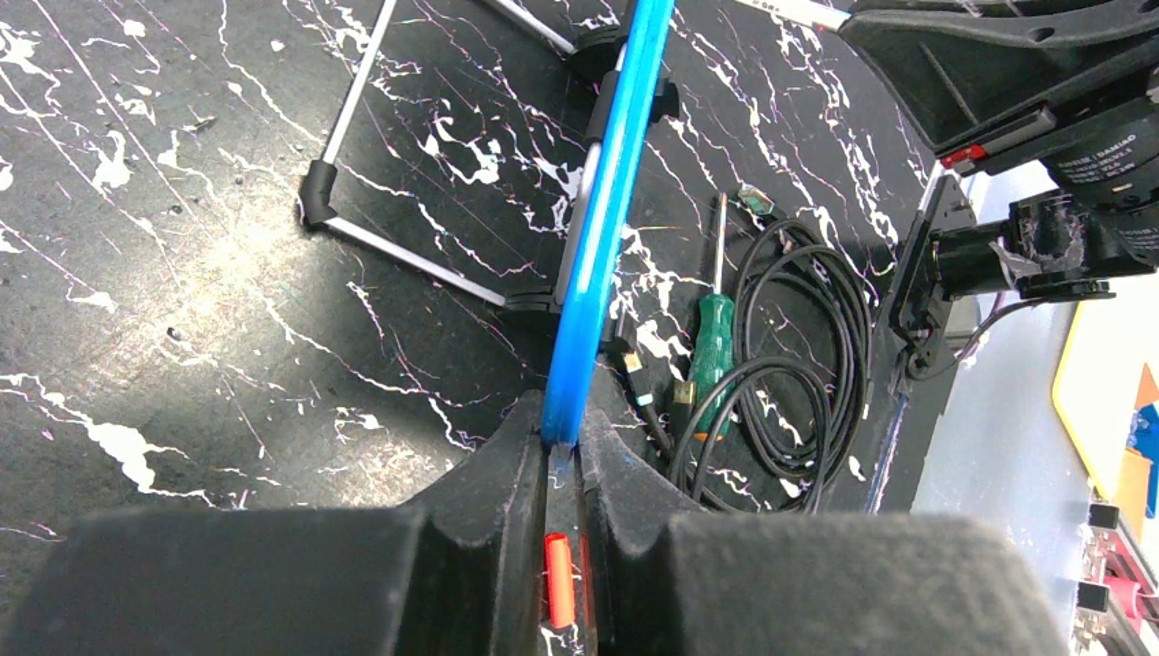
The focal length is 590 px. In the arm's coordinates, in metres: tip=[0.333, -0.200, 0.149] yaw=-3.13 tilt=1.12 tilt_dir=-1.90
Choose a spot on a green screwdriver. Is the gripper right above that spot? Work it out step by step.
Green screwdriver: pixel (708, 336)
Going straight down, the gripper lands at: (389, 407)
Gap right in the image ≈ 0.184 m
Gap up in the image ≈ 0.044 m
Image right, in the arm's axes = (cos(yaw), sin(yaw)) = (cos(-3.13), sin(-3.13)) = (-1.000, -0.012)
Image up, in the arm's axes = (-sin(yaw), cos(yaw)) = (0.012, -1.000)
Move = gap right × image right + gap up × image up = 0.184 × (-1.000, -0.012) + 0.044 × (0.012, -1.000) = (-0.183, -0.046) m
Target = tip + move = (0.333, -0.200) + (-0.183, -0.046) = (0.150, -0.246) m
Distance to move = √((-0.183)² + (-0.046)²) = 0.189 m
Lined up (within 0.02 m)? 0.189 ≥ 0.02, so no
